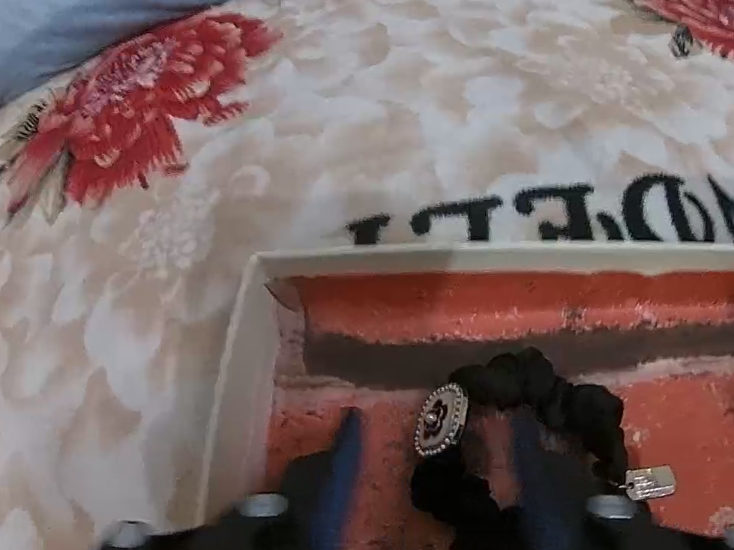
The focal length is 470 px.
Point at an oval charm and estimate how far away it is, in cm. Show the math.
Pixel: (441, 419)
Endpoints: (435, 454), (447, 383)
Size in the image = sqrt((447 - 435)^2 + (454 - 383)^2) = 72 px
Actual size: about 2.1 cm
Depth = focal length * actual size / size in the image = 470 * 2.1 / 72 = 13.7 cm
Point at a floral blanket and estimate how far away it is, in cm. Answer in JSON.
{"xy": [405, 76], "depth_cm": 24.7}
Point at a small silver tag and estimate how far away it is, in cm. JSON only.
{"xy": [648, 482], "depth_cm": 11.6}
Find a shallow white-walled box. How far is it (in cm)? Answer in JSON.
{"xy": [241, 369], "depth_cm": 12.6}
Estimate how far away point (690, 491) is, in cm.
12.5
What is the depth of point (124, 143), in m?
0.236
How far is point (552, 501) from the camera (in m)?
0.075
